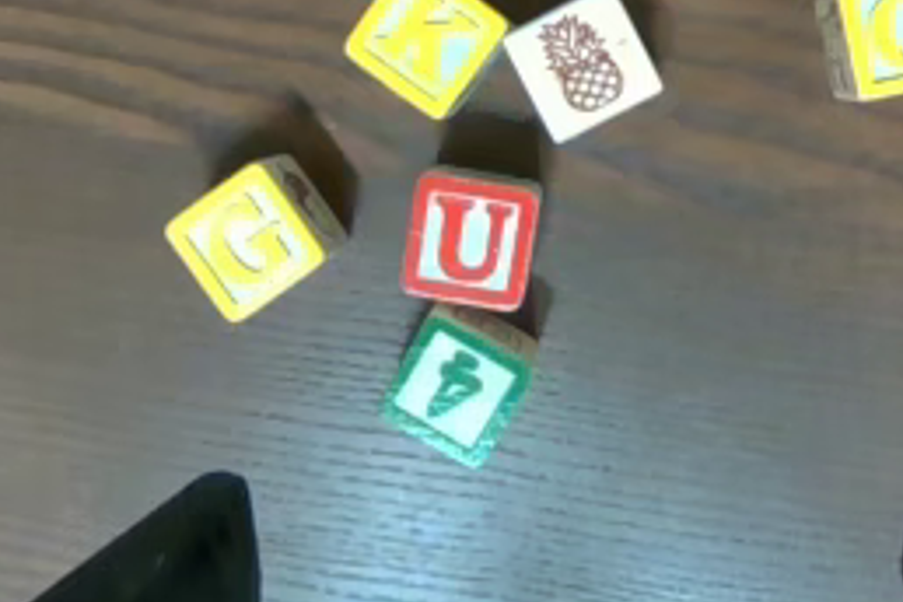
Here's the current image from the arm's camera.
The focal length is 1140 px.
For an observer opposite the camera and looking at it, does the yellow cube at <260, 229> appear to the right of the pineapple-picture cube at <579, 54>? Answer: yes
Cropping in from just one edge, from which edge, top or bottom, would the pineapple-picture cube at <579, 54> survive longer than the yellow cube at <260, 229>? Answer: bottom
If you removed whichever of the yellow cube at <260, 229> or the yellow-faced cube at <890, 15> is further right in the image, which would remain? Answer: the yellow cube
Sliding a ruler held flat across the picture from its bottom edge upward, which of the yellow cube at <260, 229> or the yellow-faced cube at <890, 15> does the ruler reach first? Answer: the yellow cube
Seen from the reverse side of a transparent slide of this photo, which side of the pineapple-picture cube at <579, 54> is the yellow-faced cube at <890, 15> on: left or right? Answer: left
